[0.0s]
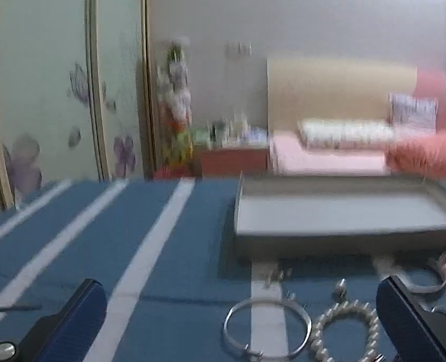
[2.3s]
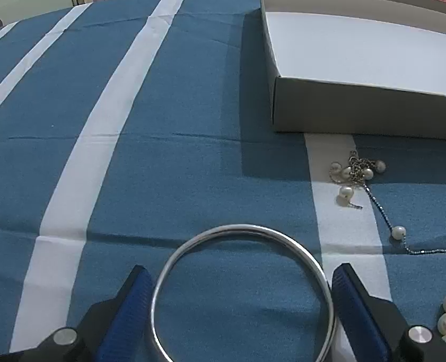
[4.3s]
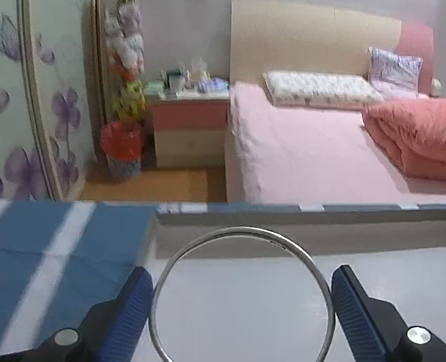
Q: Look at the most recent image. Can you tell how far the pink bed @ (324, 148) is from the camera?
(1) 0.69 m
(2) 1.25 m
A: (2)
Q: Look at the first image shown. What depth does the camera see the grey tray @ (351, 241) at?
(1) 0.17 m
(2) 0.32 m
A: (2)
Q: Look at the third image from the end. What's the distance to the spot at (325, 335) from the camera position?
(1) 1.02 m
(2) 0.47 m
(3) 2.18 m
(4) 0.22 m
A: (4)
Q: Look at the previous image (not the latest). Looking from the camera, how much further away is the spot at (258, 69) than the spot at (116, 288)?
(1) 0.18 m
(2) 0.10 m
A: (2)
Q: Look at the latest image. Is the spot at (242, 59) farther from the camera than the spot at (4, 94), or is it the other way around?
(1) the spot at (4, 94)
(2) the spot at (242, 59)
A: (2)
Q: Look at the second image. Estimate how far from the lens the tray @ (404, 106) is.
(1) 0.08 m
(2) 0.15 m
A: (2)
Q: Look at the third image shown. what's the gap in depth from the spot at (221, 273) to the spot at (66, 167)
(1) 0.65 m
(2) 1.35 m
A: (2)
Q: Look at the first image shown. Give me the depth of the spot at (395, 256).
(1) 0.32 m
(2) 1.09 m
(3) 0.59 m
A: (1)
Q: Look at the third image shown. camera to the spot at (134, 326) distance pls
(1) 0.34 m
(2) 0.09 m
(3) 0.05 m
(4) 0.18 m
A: (2)
